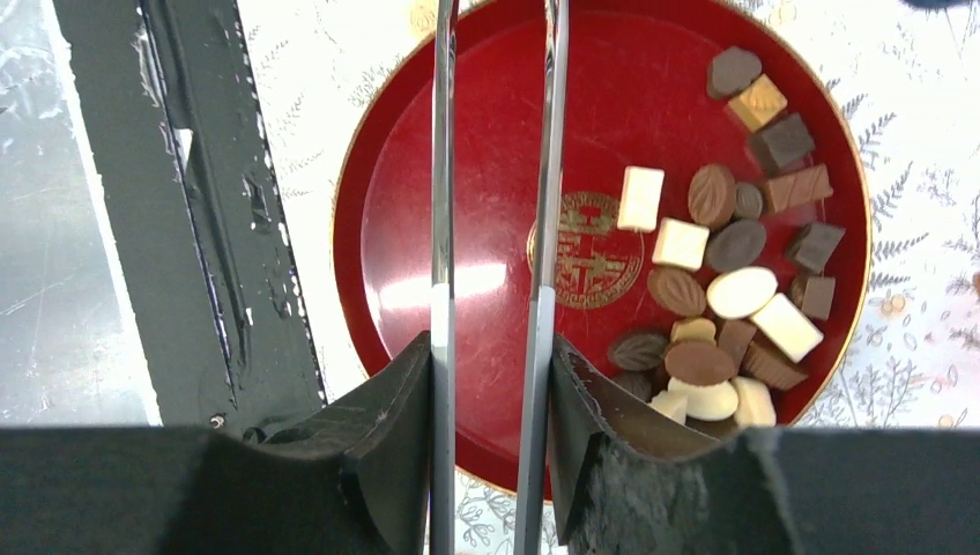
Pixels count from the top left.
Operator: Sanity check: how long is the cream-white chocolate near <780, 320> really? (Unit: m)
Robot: 0.036 m
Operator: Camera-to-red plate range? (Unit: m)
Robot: 0.295 m
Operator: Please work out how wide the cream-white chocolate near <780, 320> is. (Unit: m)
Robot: 0.023 m
